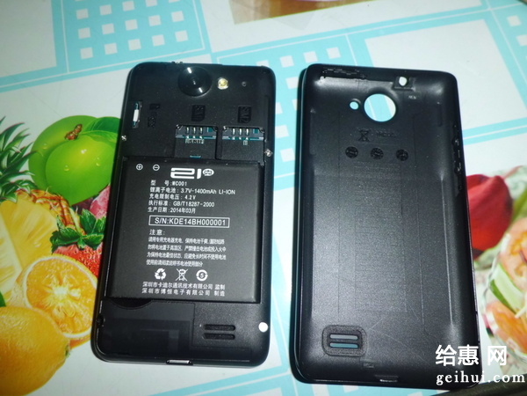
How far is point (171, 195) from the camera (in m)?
0.143
